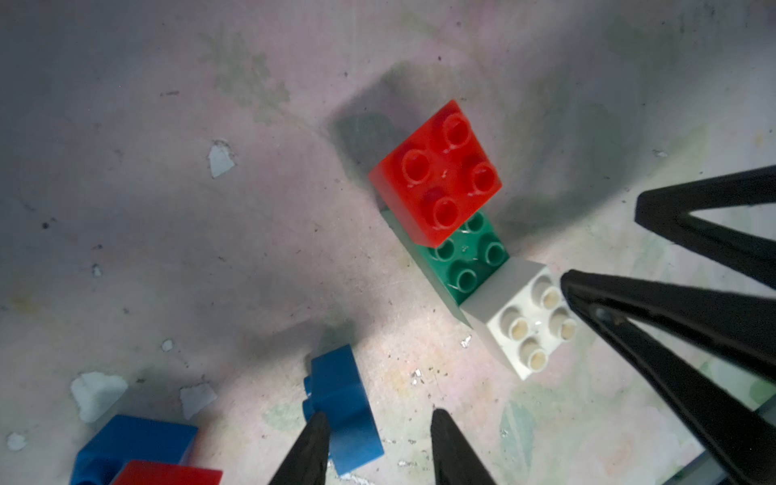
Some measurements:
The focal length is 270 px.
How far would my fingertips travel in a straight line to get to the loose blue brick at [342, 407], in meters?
0.014 m

